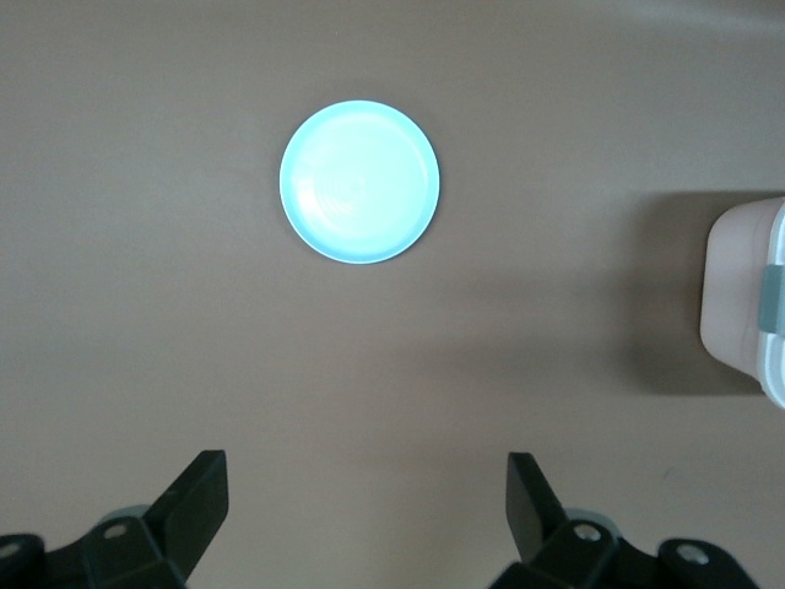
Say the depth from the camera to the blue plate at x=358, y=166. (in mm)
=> 557
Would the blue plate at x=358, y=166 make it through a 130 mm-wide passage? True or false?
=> false
